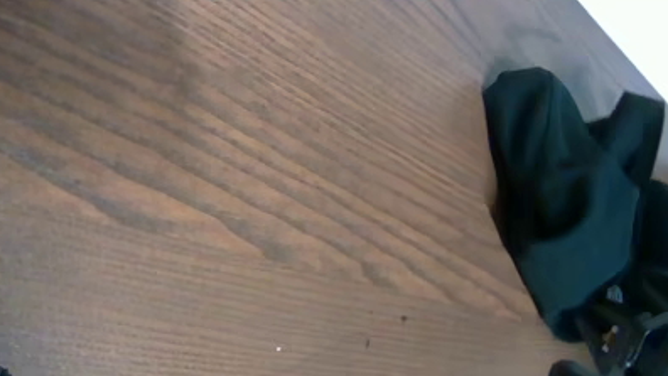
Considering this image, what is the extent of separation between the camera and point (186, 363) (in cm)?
25.2

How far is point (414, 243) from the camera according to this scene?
386 mm

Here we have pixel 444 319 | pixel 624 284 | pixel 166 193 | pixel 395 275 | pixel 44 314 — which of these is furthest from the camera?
pixel 624 284

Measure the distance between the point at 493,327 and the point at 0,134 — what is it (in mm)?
384

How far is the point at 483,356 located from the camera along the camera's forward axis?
441 millimetres

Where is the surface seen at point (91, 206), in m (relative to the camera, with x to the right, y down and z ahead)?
(-0.104, 0.008, 0.224)

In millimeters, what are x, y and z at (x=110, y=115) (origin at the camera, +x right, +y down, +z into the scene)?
(-99, -32, 233)

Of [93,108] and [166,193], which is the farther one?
[166,193]

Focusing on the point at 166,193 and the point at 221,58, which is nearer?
the point at 166,193

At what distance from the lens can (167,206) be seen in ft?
0.82

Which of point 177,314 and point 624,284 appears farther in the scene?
point 624,284

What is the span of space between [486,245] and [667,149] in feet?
1.68

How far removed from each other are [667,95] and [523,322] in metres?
0.51

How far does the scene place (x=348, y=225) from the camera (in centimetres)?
34.0

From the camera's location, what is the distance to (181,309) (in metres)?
0.25

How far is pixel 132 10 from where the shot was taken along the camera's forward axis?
0.801 feet

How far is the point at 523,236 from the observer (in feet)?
1.55

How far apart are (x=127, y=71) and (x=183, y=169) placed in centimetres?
5.2

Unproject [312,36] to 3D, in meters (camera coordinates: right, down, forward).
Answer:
(-0.014, -0.090, 0.329)

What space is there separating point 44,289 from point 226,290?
0.09 metres

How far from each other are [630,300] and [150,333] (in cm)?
47.9

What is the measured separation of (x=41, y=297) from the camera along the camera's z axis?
0.21 meters

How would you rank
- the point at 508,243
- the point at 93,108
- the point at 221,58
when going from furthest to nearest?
the point at 508,243
the point at 221,58
the point at 93,108
